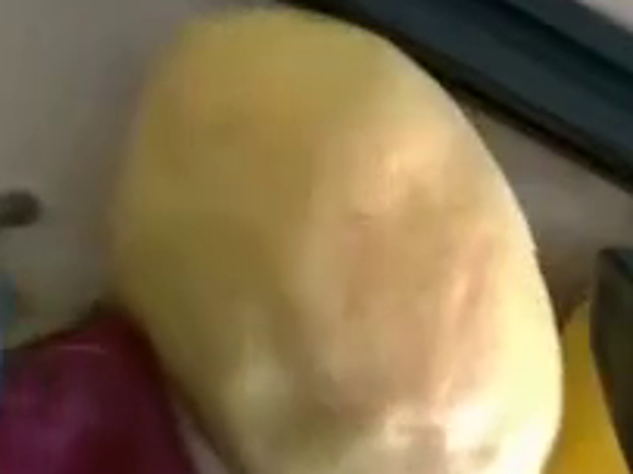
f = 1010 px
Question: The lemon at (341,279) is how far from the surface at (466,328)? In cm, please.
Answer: About 1.7 centimetres

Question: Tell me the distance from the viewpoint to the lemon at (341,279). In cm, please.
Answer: About 12.9 centimetres

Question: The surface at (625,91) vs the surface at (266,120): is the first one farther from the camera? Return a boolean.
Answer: True

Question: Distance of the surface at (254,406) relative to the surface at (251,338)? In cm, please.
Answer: About 0.9 centimetres

